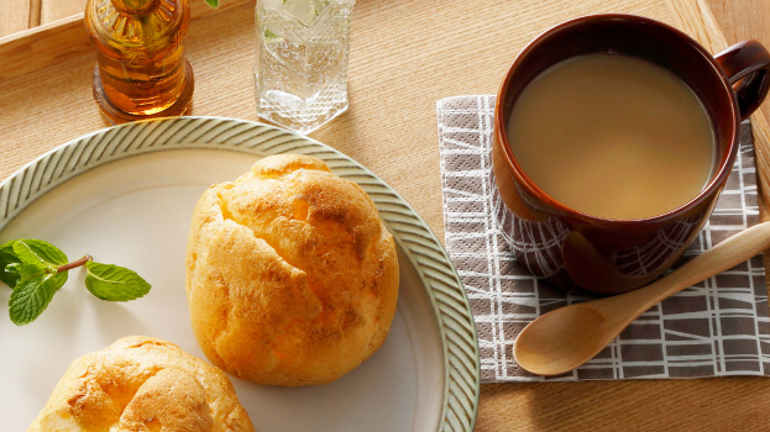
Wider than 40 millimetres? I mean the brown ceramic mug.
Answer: Yes
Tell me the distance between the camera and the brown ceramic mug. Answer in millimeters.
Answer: 497 millimetres
